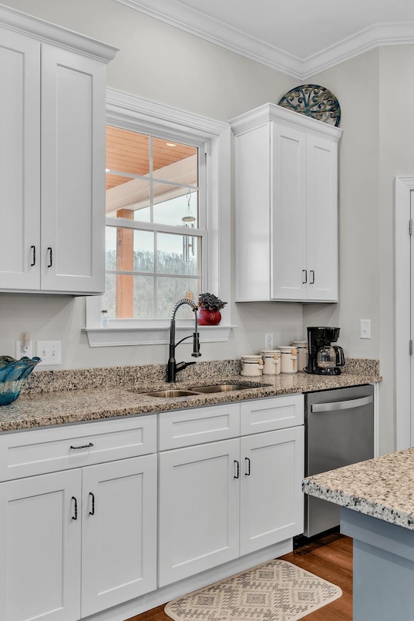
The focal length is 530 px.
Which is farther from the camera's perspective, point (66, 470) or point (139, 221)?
point (139, 221)

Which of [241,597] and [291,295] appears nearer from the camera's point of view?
[241,597]

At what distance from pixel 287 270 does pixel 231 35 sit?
1539 millimetres

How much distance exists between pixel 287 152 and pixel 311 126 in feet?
1.01

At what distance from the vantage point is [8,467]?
6.09ft

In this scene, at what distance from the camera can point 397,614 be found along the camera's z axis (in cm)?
97

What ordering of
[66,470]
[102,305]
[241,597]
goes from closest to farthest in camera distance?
[66,470], [241,597], [102,305]

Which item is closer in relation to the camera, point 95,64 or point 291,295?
point 95,64

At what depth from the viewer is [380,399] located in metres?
3.31

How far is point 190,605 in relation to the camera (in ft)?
7.59

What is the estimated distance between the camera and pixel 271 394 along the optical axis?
269 centimetres

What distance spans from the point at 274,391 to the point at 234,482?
49 centimetres

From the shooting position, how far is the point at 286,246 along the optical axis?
326cm

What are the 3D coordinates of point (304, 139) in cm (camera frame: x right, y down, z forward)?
(62, -108, 337)

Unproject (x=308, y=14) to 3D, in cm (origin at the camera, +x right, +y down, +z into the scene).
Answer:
(62, -180, 322)

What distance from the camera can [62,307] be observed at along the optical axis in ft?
8.64

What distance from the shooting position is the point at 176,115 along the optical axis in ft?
10.2

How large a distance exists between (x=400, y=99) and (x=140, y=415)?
2.60m

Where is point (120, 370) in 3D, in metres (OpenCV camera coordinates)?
(-0.46, 0.32, 2.81)

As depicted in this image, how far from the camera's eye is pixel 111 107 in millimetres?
2848

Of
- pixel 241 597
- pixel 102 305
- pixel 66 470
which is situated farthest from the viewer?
pixel 102 305

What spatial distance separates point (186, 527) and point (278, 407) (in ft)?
2.50

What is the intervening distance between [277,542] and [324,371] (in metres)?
1.09
